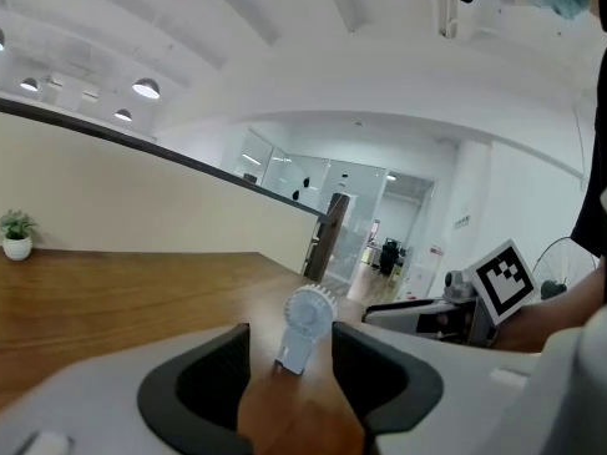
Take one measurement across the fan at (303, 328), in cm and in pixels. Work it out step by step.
Real size ≈ 5.7 cm
Endpoints: (284, 315), (320, 339)
Size in the image = √((320 − 284)² + (339 − 315)²) = 43 px
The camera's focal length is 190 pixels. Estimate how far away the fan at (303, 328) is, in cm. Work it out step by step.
Distance from the camera = focal length × real size / size in the image = 190 × 5.7 / 43 = 25.2 cm
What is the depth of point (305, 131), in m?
4.17
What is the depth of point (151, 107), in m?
3.60
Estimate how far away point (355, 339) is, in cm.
8.8
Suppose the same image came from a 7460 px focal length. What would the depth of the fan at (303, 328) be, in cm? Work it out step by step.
Distance from the camera = focal length × real size / size in the image = 7460 × 5.7 / 43 = 988.9 cm
